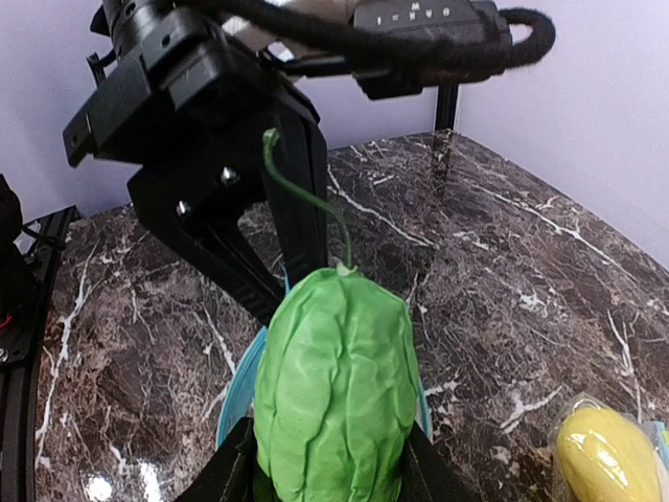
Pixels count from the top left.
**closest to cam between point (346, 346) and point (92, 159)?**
Point (346, 346)

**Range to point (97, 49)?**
~36.9 cm

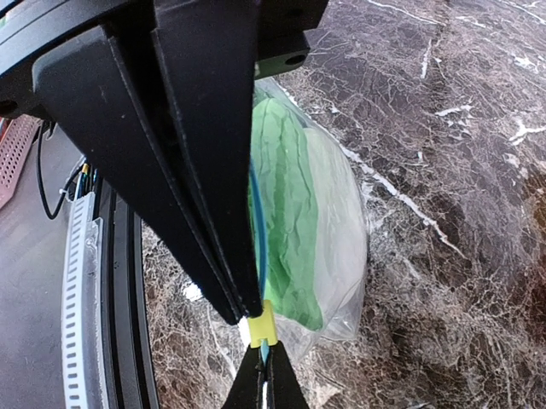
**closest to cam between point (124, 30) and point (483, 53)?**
Point (124, 30)

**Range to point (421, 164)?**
~20.4 cm

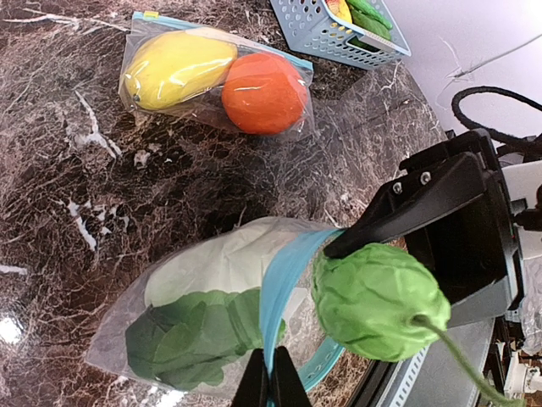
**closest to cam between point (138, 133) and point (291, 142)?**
Point (138, 133)

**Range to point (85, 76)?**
~19.7 cm

